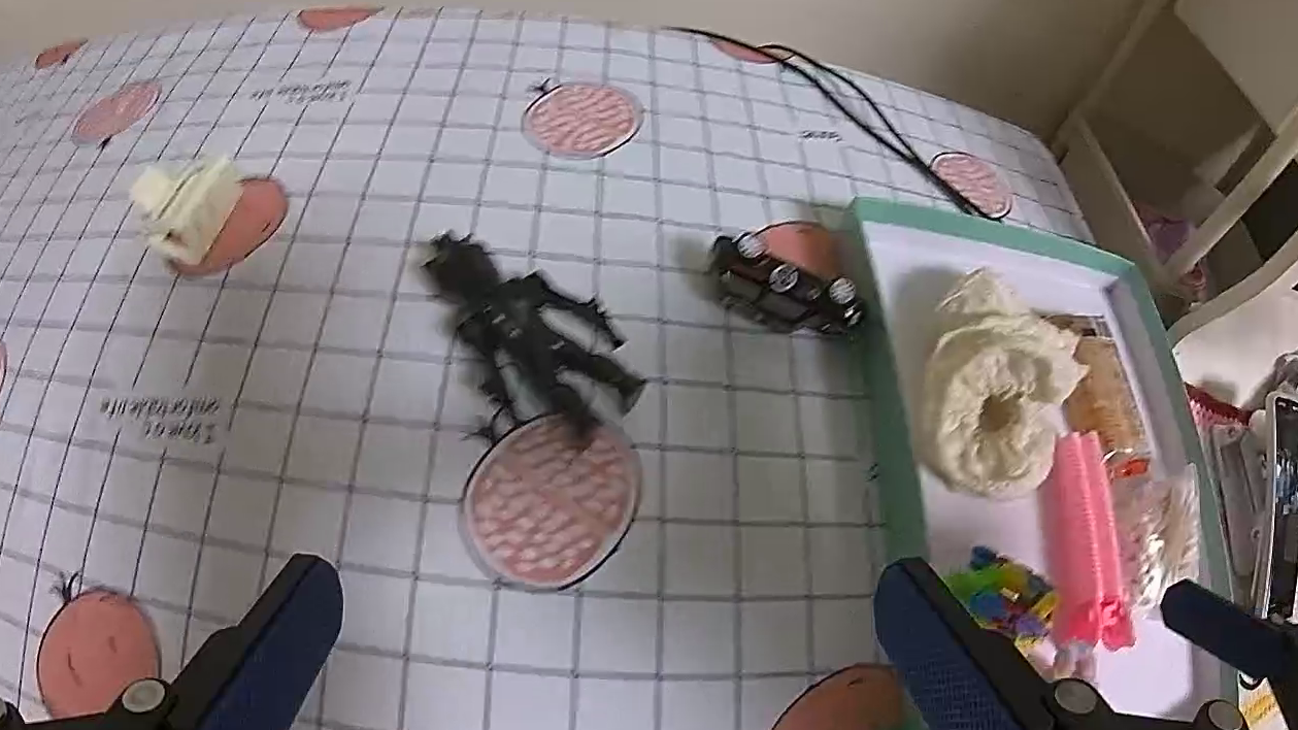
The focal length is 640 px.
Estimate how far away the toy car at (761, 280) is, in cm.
27.7
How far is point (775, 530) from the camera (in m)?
0.24
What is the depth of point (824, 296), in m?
0.26
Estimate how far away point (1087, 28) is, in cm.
37.6
